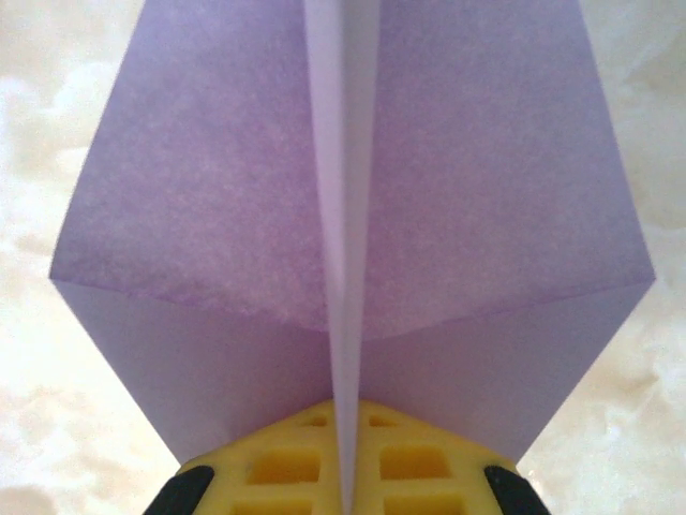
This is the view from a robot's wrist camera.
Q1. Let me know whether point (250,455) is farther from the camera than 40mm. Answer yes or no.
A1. yes

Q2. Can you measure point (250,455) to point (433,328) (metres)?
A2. 0.036m

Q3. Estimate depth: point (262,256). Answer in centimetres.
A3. 6.8cm

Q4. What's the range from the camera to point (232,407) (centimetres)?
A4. 7.8cm

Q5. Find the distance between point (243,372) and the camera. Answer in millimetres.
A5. 74mm

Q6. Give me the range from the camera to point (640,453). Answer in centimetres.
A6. 12.5cm

